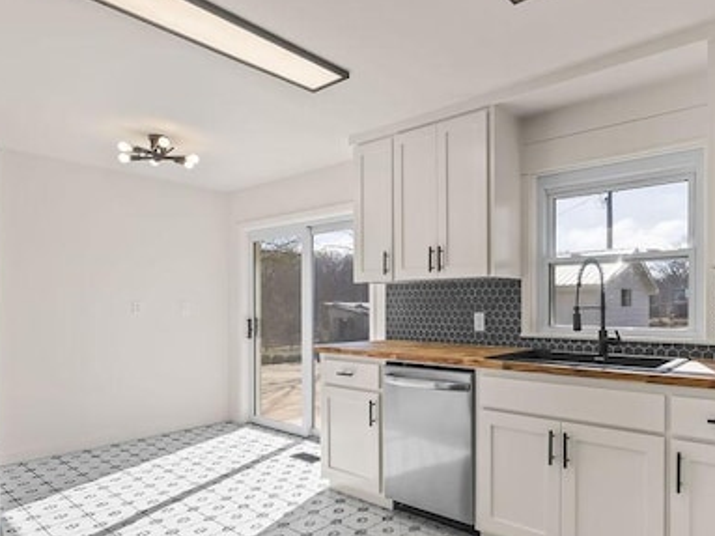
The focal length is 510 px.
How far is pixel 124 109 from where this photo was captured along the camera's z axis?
11.5 ft

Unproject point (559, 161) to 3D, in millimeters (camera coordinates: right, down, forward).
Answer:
(1189, -623, 2872)

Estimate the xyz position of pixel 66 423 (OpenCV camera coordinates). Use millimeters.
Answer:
(-2301, 1286, 4566)

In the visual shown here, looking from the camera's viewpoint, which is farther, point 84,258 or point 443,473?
point 84,258

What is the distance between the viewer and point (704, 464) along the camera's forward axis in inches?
63.8

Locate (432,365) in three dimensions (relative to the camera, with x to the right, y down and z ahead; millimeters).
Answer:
(405, 517, 2631)

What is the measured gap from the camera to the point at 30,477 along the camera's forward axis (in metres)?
3.94

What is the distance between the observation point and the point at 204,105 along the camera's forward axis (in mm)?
3363

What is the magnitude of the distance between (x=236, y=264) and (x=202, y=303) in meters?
0.51

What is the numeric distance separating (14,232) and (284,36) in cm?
307

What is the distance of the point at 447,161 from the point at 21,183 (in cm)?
336

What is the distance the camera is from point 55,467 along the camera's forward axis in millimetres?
4151

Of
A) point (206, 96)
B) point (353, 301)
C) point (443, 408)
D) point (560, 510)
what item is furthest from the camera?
point (353, 301)

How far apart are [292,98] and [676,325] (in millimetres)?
2493

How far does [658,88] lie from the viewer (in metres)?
2.46

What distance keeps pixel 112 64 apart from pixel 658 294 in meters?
2.99

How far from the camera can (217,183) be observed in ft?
17.7

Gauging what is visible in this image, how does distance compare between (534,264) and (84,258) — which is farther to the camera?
(84,258)

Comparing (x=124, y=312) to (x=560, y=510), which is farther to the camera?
(x=124, y=312)

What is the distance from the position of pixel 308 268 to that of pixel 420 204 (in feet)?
6.24

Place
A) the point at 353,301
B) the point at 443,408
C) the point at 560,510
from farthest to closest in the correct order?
the point at 353,301, the point at 443,408, the point at 560,510

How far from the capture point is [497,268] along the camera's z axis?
280 cm

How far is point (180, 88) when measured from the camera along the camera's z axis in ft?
10.3
